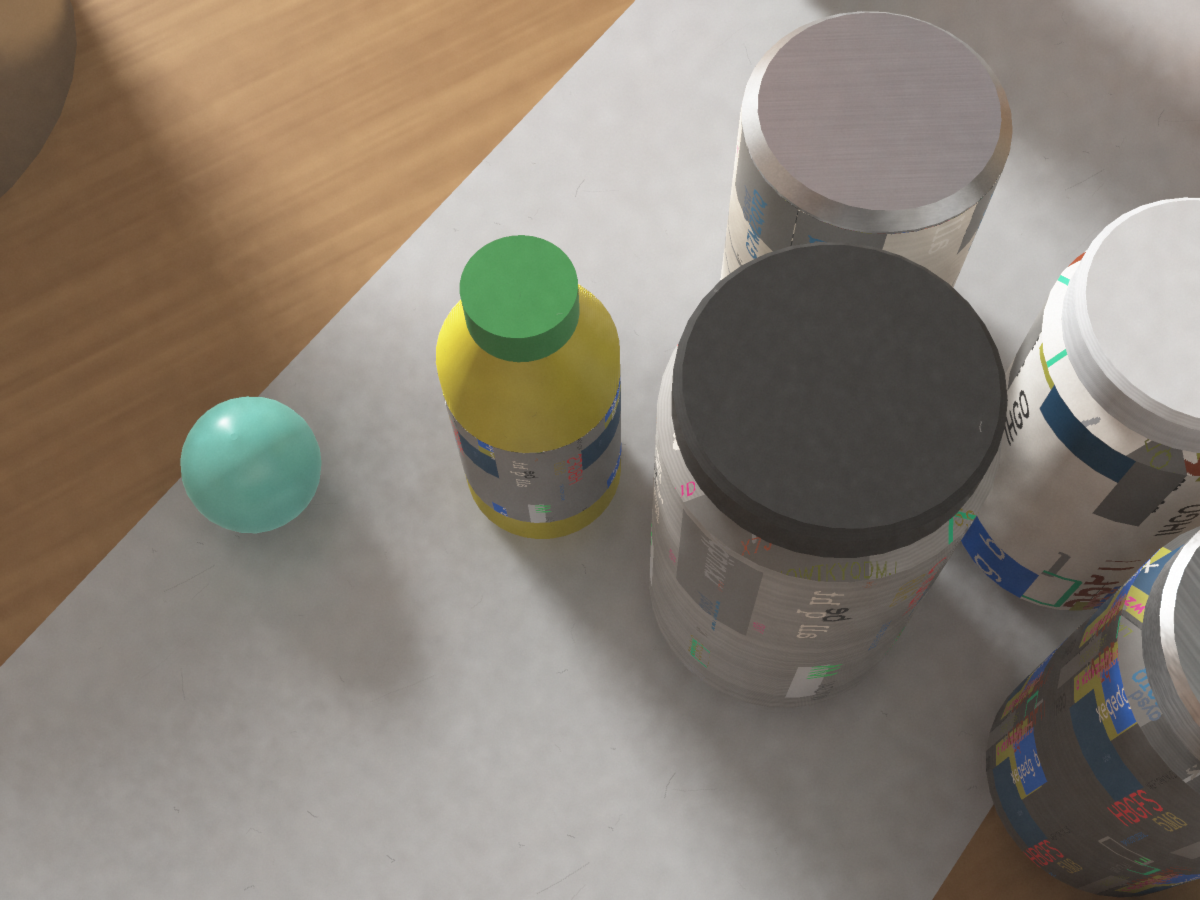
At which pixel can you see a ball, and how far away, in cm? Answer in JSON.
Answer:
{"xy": [250, 464], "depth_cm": 41.5}

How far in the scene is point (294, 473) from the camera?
0.422m

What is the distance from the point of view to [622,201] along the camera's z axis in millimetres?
498

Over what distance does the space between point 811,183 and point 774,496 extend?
0.111 m

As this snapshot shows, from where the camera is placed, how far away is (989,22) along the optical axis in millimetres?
528

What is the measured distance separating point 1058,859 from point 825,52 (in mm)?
231

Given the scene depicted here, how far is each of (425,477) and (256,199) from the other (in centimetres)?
12.9

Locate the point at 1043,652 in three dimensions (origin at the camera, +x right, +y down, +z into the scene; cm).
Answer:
(13.7, 6.2, 42.9)

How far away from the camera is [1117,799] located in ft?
1.055

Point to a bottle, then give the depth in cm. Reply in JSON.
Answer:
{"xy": [532, 389], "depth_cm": 36.4}

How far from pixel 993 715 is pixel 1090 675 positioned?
10.8 cm

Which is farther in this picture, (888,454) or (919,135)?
(919,135)

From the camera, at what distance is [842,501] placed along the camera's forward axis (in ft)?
0.966

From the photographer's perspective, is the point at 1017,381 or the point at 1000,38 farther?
the point at 1000,38

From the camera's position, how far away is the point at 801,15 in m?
0.531

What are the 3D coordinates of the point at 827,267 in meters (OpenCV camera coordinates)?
(0.052, -0.042, 0.318)

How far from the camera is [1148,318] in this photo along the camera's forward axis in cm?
32.5

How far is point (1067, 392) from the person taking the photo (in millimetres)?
338

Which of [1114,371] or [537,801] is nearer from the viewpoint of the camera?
[1114,371]
